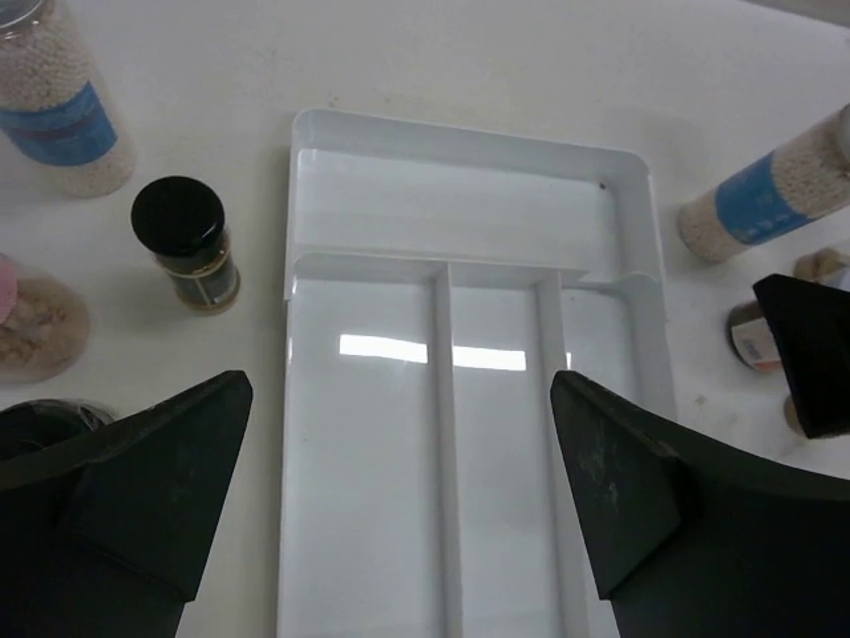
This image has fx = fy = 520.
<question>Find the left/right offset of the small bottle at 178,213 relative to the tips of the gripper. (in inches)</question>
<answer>Left 4.1 in.</answer>
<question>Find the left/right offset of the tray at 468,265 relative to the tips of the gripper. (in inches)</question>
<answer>Right 1.6 in.</answer>
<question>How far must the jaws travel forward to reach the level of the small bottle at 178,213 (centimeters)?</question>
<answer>About 10.8 cm.</answer>
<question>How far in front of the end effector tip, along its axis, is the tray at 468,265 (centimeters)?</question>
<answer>About 17.1 cm.</answer>
